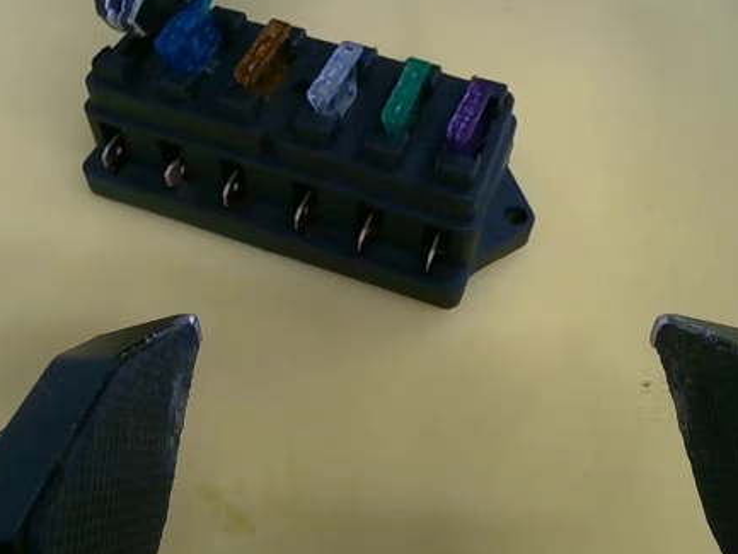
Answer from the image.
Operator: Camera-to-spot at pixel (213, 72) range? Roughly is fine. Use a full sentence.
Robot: From where the picture was taken, the spot at pixel (213, 72) is about 153 mm away.
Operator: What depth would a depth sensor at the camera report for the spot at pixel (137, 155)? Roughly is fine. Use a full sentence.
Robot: The spot at pixel (137, 155) sits 163 mm from the camera.
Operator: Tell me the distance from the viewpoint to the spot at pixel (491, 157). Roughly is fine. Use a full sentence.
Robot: The z-distance from the camera to the spot at pixel (491, 157) is 145 mm.
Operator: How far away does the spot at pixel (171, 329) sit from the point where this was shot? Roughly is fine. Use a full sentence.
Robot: The camera is separated from the spot at pixel (171, 329) by 91 mm.
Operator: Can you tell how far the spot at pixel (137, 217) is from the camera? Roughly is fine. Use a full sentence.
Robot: The z-distance from the camera to the spot at pixel (137, 217) is 173 mm.
